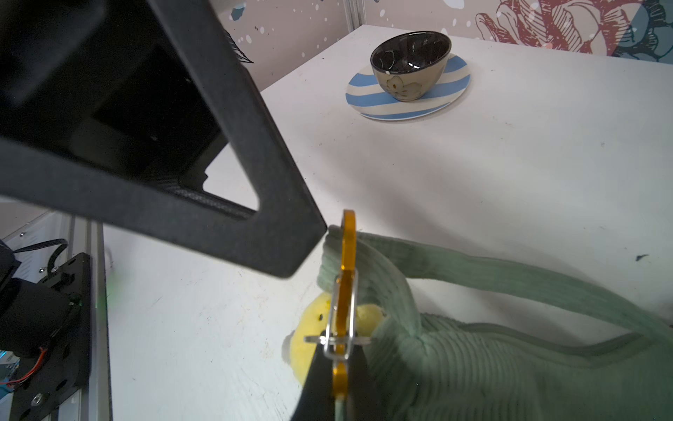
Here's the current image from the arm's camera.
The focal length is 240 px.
Depth ordering question: the spot at [262, 376] in front of the black bowl seen at [409, 61] relative to the camera? Answer: yes
Of the spot at [591, 313] and the spot at [61, 120], which has the smaller depth? Answer: From the camera's viewpoint, the closer of the spot at [591, 313] and the spot at [61, 120] is the spot at [61, 120].
distance from the spot at [507, 103] to the spot at [144, 294] in meters? Round it. Answer: Straight-line distance, the spot at [507, 103] to the spot at [144, 294]: 0.53 m.
Depth-wise, the spot at [508, 77] or the spot at [560, 147]: which comes first? Answer: In the comparison between the spot at [508, 77] and the spot at [560, 147], the closer to the camera is the spot at [560, 147].
I want to know how far the spot at [144, 294] is from the camera. Measure in meters. Round it. Answer: The spot at [144, 294] sits 0.30 m from the camera.
How far apart, point to point, are the spot at [61, 120] and the black bowl seen at [409, 61] in meters? Round it. Answer: A string stretched from the spot at [61, 120] to the black bowl seen at [409, 61] would measure 0.42 m.
